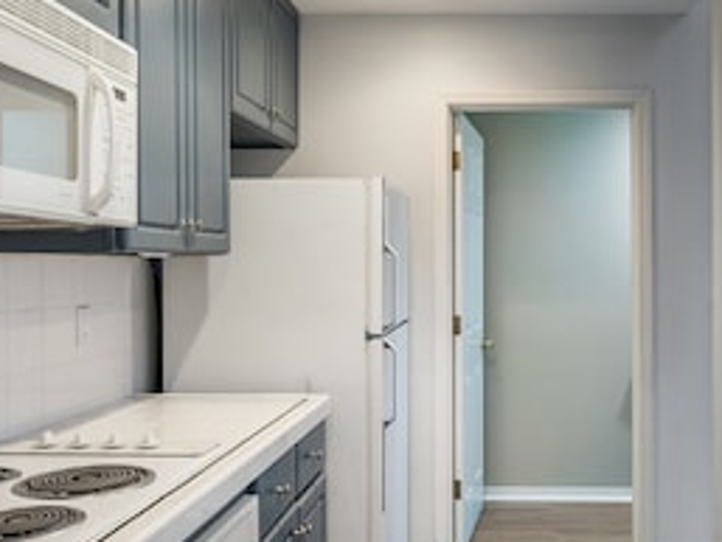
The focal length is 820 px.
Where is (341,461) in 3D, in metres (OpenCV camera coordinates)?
(-0.05, 0.64, 2.77)

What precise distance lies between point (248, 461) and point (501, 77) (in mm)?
2161

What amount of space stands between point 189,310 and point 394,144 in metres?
1.18

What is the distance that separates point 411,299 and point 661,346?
1.07 metres

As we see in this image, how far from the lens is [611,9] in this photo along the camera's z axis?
10.8 ft

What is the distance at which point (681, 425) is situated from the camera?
3.26m

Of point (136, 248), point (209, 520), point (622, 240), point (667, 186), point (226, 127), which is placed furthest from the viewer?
point (622, 240)

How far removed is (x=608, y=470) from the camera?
442 cm

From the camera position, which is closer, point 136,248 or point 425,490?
point 136,248

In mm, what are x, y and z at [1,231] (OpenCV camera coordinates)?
(-783, -87, 2001)

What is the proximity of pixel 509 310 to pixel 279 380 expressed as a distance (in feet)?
6.75

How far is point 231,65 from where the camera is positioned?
2737 mm

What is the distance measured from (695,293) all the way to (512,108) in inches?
43.3

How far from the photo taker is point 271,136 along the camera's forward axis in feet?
10.7

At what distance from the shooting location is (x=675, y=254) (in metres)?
3.27

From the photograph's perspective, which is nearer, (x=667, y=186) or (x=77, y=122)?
(x=77, y=122)

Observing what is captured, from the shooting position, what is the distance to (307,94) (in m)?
3.57

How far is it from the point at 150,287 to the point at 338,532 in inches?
40.5

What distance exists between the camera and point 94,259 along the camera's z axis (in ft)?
8.43

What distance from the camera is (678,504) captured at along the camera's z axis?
3.28 m

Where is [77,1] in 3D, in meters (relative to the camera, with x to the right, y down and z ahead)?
(-0.55, -0.54, 1.78)

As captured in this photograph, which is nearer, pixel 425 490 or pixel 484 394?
pixel 425 490

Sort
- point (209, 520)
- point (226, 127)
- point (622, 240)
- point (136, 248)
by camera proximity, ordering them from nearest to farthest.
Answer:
point (209, 520)
point (136, 248)
point (226, 127)
point (622, 240)
